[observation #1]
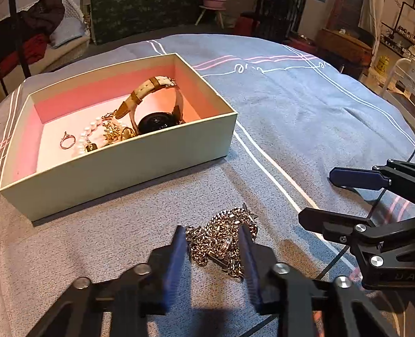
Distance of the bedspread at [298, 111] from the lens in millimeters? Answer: Around 260 millimeters
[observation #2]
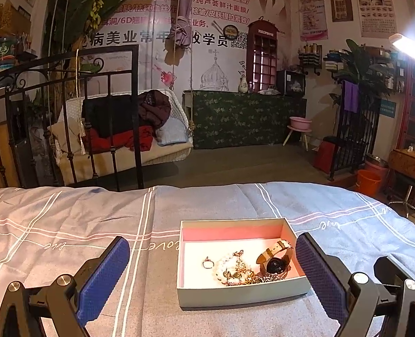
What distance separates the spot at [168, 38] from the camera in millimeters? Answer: Around 2358 millimeters
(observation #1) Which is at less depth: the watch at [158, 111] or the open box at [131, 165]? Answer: The open box
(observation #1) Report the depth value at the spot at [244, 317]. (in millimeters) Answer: Around 105 millimeters
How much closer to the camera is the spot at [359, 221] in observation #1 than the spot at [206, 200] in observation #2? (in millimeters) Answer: 431 millimeters
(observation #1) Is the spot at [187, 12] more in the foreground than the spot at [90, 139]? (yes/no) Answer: No
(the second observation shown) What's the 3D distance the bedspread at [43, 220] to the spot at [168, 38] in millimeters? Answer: Around 2702 millimeters
